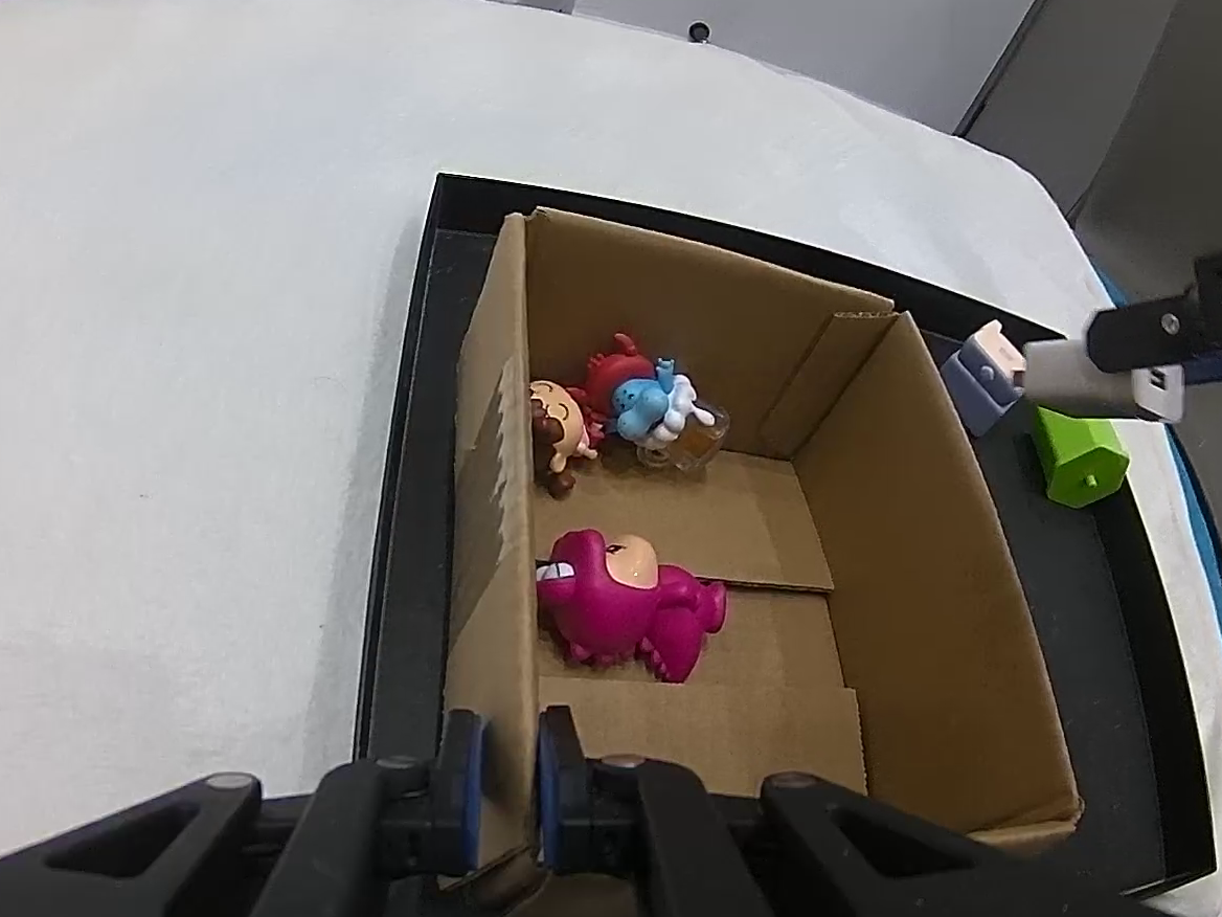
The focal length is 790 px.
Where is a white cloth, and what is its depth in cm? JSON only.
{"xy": [46, 288], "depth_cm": 31.8}
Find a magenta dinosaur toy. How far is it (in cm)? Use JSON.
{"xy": [610, 595], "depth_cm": 24.1}
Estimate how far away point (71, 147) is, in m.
0.37
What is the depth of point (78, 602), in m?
0.25
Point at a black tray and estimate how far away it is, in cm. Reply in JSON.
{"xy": [1086, 566], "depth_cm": 35.3}
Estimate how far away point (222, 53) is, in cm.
43.7
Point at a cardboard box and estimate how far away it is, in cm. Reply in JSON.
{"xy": [877, 656], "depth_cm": 25.2}
